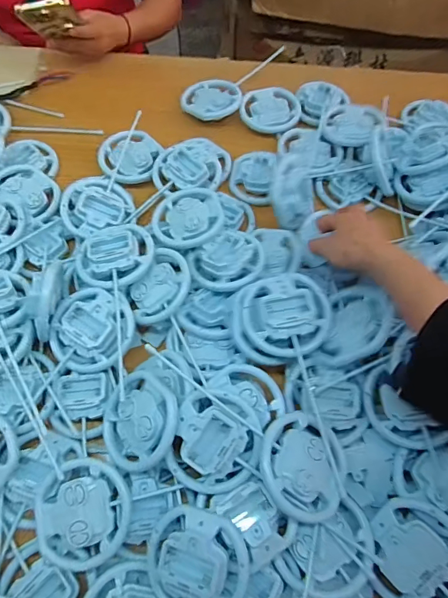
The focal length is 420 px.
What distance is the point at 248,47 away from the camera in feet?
4.238

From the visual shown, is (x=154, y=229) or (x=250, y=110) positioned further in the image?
(x=250, y=110)

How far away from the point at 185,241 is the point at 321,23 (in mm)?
958

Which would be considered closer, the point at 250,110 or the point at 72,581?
the point at 72,581

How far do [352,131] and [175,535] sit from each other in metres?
0.641

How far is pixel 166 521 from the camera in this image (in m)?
0.435

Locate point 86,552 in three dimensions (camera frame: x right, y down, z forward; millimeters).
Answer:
(-148, 272, 454)

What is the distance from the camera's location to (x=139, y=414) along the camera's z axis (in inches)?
18.35

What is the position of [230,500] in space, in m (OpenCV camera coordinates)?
(0.007, 0.207, 0.437)

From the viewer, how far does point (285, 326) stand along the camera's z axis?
489mm

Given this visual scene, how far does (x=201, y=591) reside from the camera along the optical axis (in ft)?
1.294

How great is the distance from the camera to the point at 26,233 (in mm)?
612

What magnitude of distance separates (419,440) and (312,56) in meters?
1.173

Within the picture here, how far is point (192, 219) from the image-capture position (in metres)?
0.582

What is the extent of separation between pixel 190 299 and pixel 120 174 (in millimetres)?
260

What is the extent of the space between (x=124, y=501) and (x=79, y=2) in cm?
92.2

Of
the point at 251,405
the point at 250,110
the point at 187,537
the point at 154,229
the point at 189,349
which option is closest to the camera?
the point at 187,537

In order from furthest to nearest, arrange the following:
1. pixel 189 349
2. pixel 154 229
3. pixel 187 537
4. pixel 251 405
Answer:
pixel 154 229 > pixel 189 349 > pixel 251 405 > pixel 187 537

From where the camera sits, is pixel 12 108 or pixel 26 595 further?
pixel 12 108

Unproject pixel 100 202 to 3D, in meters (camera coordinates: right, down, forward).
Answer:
(-0.177, -0.137, 0.606)

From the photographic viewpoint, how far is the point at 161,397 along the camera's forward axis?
0.455 m

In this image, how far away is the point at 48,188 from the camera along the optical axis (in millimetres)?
657

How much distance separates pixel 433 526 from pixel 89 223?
0.557 metres
